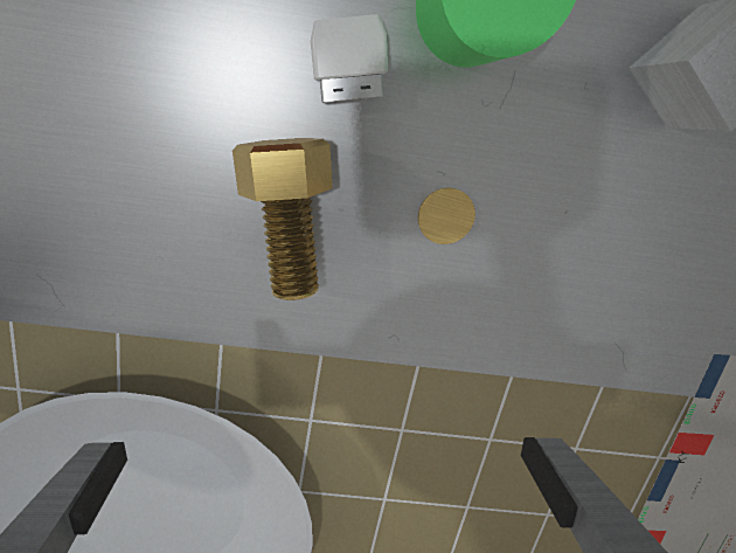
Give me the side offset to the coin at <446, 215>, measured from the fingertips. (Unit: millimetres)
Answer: Right 52mm.
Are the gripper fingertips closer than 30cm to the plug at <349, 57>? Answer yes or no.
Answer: Yes.
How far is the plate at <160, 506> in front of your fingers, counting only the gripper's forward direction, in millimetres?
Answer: About 107mm.
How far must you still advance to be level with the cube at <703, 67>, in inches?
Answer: About 3.2in.
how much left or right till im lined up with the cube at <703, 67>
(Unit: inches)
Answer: Right 4.9in.
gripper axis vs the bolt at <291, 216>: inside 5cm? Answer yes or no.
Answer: Yes.
